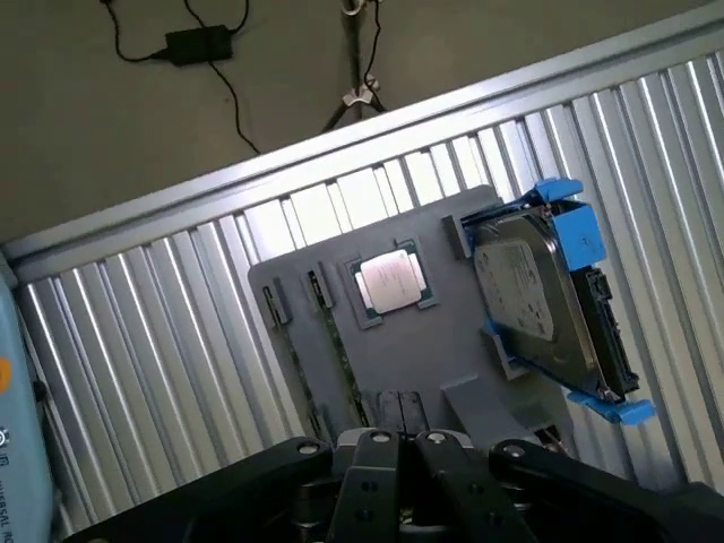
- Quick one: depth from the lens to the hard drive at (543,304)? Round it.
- 0.24m
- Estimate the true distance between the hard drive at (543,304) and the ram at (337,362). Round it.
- 0.17m
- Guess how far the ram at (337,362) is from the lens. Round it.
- 0.36m
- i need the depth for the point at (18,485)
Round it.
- 0.33m
